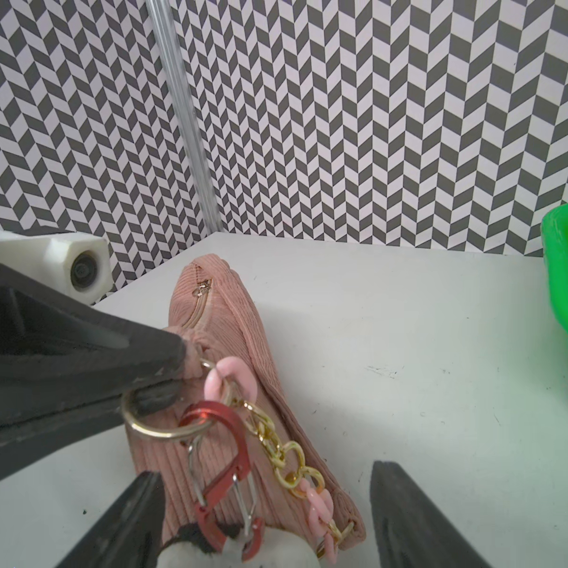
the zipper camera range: 10.6 inches
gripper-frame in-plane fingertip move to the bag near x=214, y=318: left by 0.9 inches and down by 1.5 inches
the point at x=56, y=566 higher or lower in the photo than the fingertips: lower
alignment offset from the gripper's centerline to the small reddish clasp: left by 0.5 inches and up by 0.5 inches
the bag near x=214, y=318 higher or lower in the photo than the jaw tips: higher
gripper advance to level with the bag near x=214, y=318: 5.9 inches
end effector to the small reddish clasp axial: 0.5 inches
